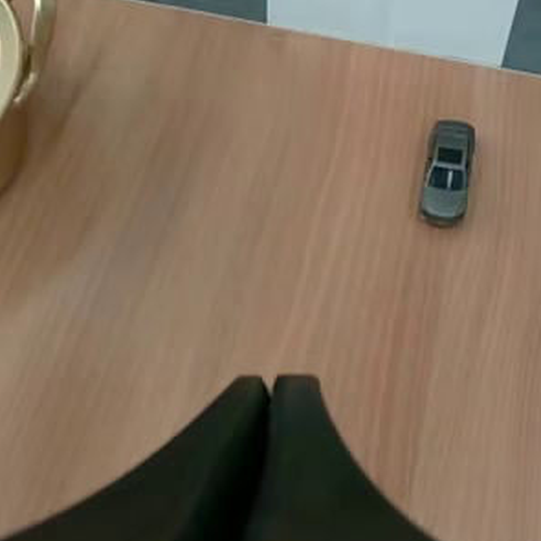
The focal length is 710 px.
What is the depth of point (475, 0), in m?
0.441
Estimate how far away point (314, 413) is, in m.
0.103
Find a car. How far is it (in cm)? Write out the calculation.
Pixel: (453, 138)
Edges: (424, 169), (469, 176)
Span in pixels = √((469 − 424)² + (176 − 169)²) = 46 px
True span ≈ 2.6 cm
Depth = focal length × true span ÷ span in pixels = 710 × 2.6 ÷ 46 = 40.1 cm
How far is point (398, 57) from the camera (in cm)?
46.5
